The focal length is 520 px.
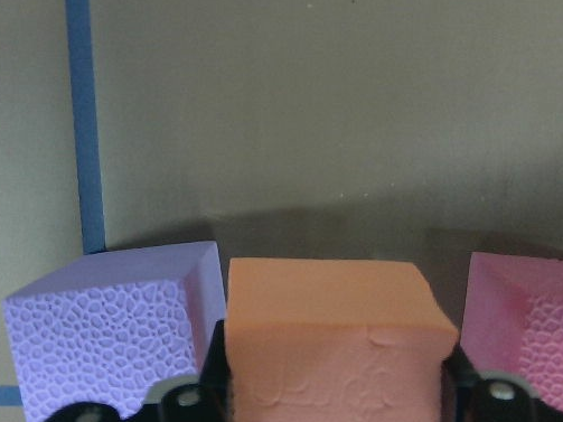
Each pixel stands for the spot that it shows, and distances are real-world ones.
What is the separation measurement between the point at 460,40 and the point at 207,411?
176 millimetres

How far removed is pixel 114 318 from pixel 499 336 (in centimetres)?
13.3

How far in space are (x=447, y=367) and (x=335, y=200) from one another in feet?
0.361

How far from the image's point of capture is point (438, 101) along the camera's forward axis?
0.214 meters

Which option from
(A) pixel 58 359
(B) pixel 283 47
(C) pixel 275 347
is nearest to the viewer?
(C) pixel 275 347

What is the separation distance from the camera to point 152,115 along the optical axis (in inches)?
8.66

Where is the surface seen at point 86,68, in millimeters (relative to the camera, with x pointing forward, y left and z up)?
(218, 81, 59)

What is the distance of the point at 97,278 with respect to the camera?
0.595 ft

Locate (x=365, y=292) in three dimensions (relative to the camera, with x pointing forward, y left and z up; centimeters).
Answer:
(15.3, -2.5, -2.4)

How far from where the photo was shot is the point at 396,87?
0.214m

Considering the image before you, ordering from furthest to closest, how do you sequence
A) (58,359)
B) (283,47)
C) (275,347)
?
(283,47)
(58,359)
(275,347)

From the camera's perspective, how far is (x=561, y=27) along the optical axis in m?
0.207

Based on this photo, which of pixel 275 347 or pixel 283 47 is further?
pixel 283 47

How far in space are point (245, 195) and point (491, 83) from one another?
0.112 metres

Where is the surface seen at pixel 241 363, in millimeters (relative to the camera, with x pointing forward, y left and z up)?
(126, 10, -36)

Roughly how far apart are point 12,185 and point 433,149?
0.591ft

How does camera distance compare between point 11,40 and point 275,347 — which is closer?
point 275,347

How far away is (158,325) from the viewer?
0.553 ft

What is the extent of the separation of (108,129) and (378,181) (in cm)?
11.6

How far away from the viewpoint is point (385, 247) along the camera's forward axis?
0.225 metres

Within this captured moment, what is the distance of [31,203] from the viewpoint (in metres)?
0.229

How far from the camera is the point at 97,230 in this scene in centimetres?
22.9

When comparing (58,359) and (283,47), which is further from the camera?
(283,47)
